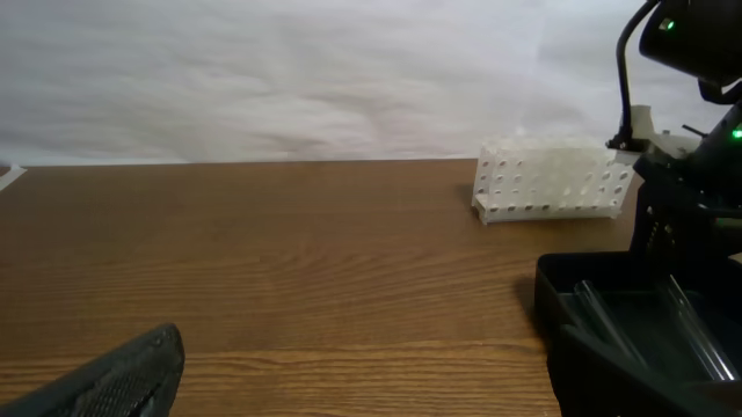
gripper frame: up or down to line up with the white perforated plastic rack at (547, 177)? Down.
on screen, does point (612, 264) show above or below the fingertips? Above.
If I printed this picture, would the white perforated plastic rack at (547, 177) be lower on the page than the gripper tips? No.
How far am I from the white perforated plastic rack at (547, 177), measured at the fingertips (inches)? About 16.6 inches.
